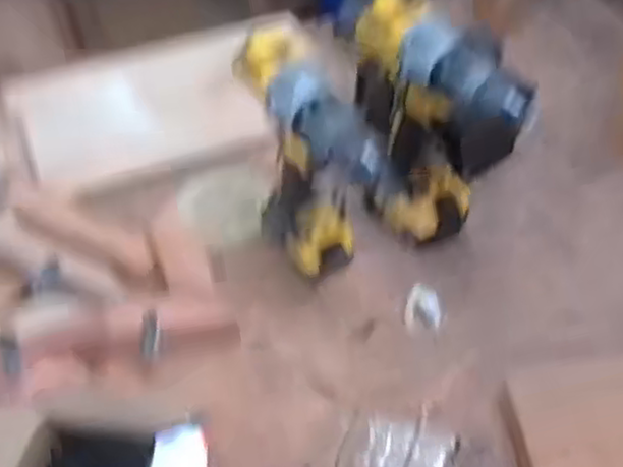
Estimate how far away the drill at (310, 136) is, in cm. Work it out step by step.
Edge pixels: (273, 24), (313, 278)
True size ~ 25.8 cm
Size in pixels = sqrt((313 - 273)**2 + (278 - 24)**2) = 257 px
Focal length ~ 720 px
Distance from the camera = focal length * true size / size in pixels = 720 * 25.8 / 257 = 72.3 cm
